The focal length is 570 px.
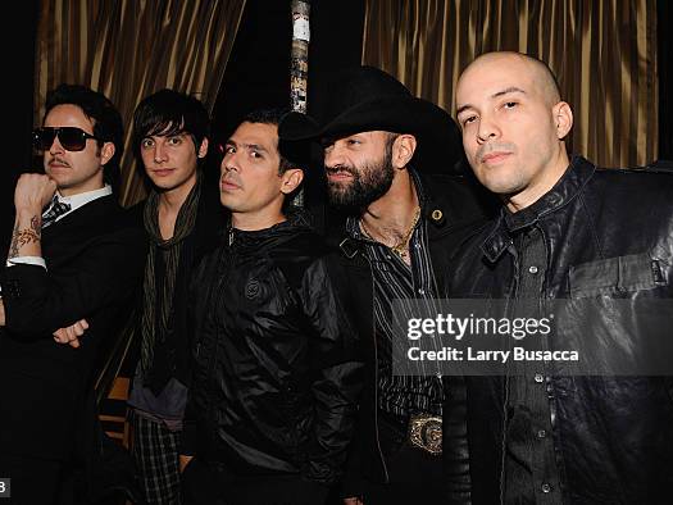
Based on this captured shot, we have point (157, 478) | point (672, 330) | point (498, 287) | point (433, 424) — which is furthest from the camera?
point (157, 478)

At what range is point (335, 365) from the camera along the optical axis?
2163 mm

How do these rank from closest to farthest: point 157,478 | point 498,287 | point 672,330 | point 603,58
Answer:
point 672,330, point 498,287, point 157,478, point 603,58

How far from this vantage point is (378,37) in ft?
12.6

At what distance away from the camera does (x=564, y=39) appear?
12.2 feet

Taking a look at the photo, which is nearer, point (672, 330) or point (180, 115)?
point (672, 330)

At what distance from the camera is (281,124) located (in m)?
2.42

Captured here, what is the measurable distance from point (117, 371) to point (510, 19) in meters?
3.38

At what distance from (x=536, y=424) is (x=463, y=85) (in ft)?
3.42

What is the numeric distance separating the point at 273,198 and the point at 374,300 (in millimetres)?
617

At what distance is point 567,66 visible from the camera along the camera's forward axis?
3.72m

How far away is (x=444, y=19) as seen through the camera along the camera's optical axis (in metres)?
3.81

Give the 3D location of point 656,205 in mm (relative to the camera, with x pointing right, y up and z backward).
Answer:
(848, 124, -1540)

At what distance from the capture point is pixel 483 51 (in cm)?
377

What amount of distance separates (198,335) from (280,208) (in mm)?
645

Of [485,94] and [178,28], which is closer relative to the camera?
[485,94]

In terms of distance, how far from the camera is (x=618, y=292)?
153 cm

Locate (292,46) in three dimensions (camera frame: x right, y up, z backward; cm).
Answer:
(-28, 133, -370)

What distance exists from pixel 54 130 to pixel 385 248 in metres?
1.66

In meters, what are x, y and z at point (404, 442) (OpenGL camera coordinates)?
(0.27, -0.75, -2.26)

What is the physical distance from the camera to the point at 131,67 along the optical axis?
3988mm

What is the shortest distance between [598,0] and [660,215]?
280 centimetres

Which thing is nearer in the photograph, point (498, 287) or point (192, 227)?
point (498, 287)
